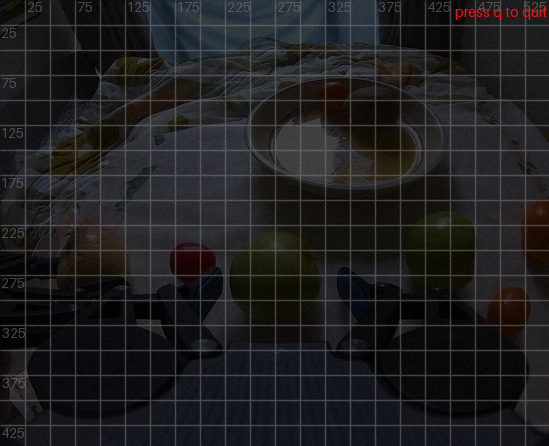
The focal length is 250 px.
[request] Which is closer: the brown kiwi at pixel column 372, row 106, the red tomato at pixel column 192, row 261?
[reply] red tomato
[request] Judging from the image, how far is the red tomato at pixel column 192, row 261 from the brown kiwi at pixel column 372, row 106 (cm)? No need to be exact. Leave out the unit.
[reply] 21
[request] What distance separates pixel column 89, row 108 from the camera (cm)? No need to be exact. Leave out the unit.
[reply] 80
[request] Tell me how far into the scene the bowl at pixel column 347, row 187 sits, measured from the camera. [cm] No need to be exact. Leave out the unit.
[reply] 17
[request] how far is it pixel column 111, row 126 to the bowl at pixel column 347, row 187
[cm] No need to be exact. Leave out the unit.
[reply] 91
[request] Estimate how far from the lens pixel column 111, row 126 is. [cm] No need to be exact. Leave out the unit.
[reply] 74
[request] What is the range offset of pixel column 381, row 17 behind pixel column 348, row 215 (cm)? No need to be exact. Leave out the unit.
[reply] 76
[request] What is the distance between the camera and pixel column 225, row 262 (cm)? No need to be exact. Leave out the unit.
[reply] 19
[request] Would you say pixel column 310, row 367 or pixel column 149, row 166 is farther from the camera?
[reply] pixel column 149, row 166
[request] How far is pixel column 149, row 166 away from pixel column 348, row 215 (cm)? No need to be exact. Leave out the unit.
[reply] 24
